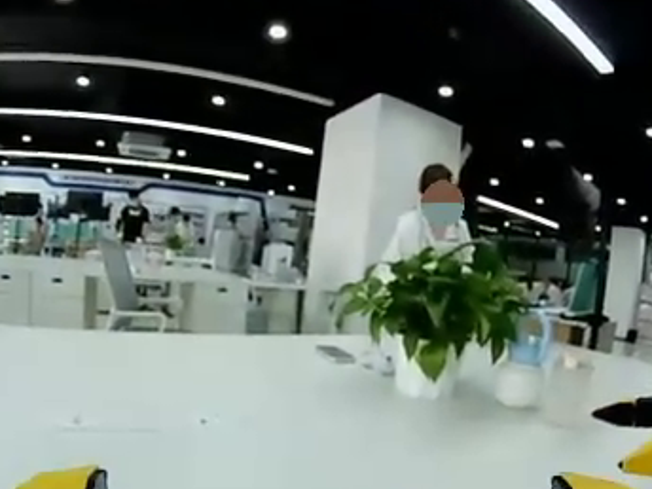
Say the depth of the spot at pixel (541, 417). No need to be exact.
66 cm
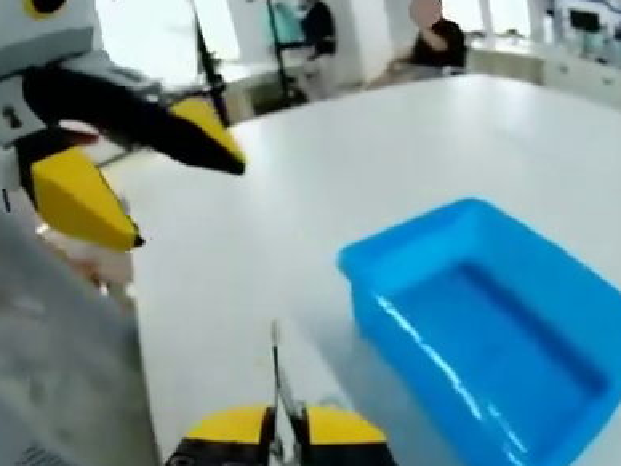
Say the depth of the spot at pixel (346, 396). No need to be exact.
17 cm
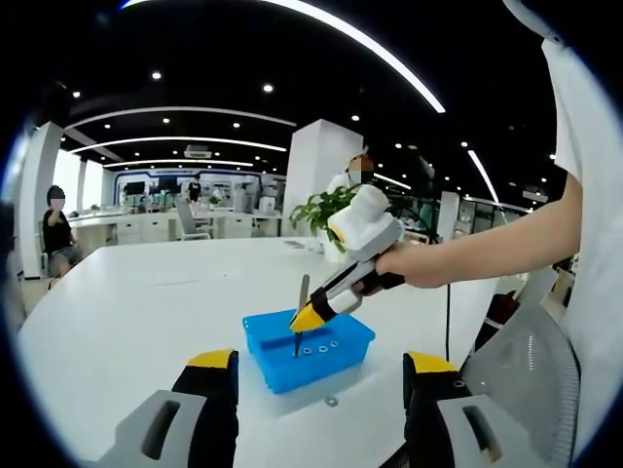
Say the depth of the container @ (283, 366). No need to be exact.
20 cm
